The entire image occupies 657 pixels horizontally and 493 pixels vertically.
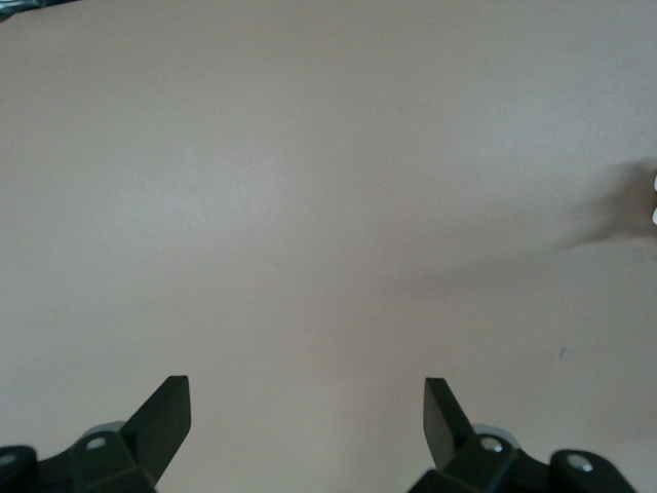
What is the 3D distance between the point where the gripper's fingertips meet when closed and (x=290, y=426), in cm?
57.7

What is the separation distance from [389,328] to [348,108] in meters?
0.36

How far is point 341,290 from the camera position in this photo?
2.142 feet

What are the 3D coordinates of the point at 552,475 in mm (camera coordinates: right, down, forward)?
(54, 55, 96)

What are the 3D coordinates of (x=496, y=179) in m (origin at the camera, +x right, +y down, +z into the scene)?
(0.259, -0.113, 0.624)

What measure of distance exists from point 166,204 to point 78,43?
282 millimetres

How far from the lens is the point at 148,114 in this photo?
2.059 ft

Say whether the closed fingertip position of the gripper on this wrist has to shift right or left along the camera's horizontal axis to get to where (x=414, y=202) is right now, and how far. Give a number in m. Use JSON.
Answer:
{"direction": "right", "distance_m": 0.141}

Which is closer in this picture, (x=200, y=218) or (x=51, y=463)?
(x=51, y=463)

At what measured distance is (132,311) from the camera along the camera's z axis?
66.8cm

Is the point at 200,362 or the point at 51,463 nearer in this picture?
the point at 51,463

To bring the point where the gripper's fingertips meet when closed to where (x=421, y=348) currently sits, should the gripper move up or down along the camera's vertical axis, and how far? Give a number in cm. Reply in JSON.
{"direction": "down", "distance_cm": 10.0}

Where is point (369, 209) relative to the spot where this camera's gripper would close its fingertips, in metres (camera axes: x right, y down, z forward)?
(0.070, -0.129, 0.471)

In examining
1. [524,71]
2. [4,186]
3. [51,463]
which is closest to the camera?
[51,463]

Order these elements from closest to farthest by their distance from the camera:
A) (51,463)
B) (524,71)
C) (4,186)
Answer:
1. (51,463)
2. (524,71)
3. (4,186)

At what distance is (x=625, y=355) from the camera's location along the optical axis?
0.65 meters

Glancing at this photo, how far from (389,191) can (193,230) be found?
323 millimetres

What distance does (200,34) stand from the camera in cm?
61.1

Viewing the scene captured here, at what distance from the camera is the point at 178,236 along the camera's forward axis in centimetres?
65.0

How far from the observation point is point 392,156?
62.5 centimetres

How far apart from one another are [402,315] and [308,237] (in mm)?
201

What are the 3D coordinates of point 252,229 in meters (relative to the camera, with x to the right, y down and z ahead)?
(-0.129, -0.035, 0.645)

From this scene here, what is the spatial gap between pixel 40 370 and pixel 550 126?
0.94 meters

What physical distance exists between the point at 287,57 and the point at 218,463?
2.275ft

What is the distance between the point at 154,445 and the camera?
123mm

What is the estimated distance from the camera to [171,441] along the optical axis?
136 millimetres

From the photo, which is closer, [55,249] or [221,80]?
[221,80]
